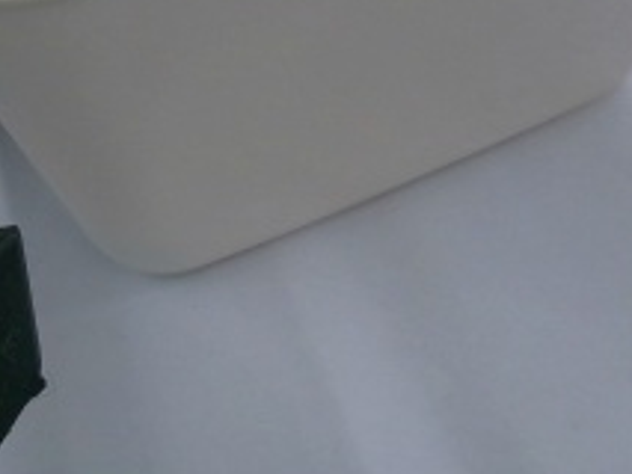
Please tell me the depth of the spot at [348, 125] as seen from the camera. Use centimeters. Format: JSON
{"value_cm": 20.5}

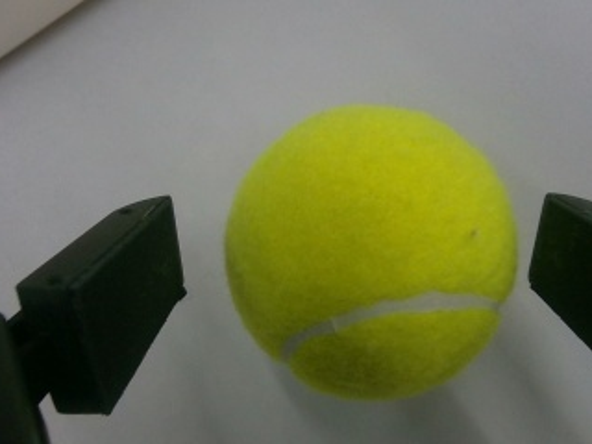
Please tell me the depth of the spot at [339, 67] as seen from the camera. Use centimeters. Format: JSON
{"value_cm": 14.7}

